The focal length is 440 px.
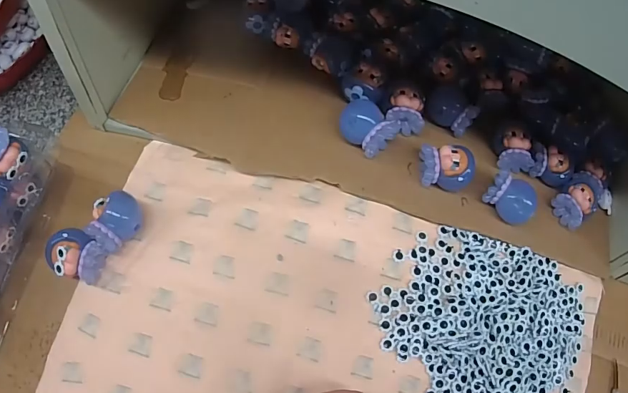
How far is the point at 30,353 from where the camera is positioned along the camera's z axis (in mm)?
299

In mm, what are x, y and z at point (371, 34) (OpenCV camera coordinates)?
(64, -175, 448)

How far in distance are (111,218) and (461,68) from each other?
37.8 cm

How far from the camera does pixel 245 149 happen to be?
40.0cm

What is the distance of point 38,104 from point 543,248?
556 mm

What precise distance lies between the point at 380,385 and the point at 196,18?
0.426m

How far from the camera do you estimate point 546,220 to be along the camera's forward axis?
404mm

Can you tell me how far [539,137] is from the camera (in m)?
0.419

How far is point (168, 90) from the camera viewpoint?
415 millimetres

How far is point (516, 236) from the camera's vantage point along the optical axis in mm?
396

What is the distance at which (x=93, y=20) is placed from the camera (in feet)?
1.050

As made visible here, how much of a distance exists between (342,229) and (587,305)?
0.270 meters

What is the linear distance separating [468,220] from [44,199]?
15.77 inches

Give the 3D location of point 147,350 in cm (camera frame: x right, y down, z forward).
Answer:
(-13.1, 12.1, 31.6)

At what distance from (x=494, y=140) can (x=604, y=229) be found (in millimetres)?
161

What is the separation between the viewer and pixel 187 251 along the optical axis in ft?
1.173

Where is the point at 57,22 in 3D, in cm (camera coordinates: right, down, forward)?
(-18.5, -14.1, 27.4)

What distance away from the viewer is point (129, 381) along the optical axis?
0.302 meters
